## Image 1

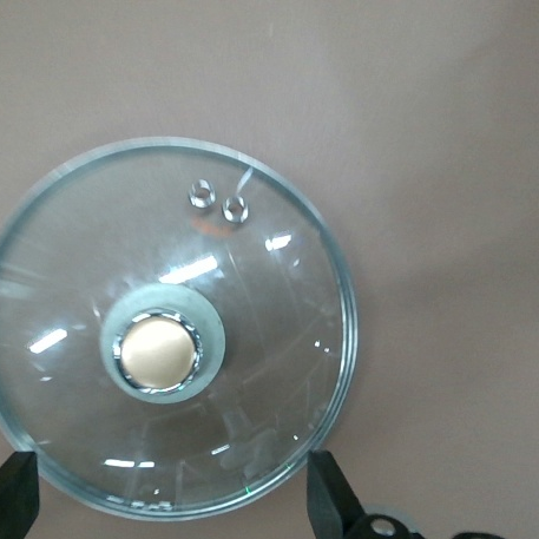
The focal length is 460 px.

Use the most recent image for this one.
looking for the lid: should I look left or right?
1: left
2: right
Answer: 1: left
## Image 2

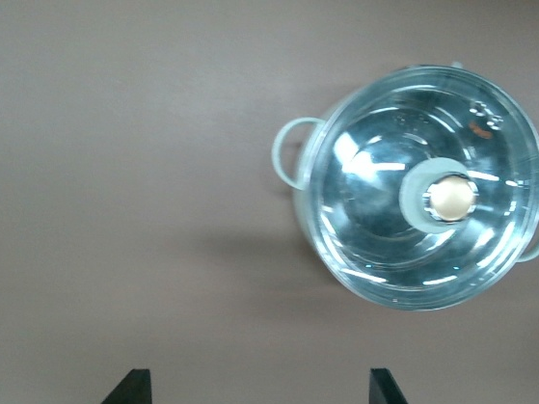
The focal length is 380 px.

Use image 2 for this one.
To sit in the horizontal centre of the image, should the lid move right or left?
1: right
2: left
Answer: 2: left
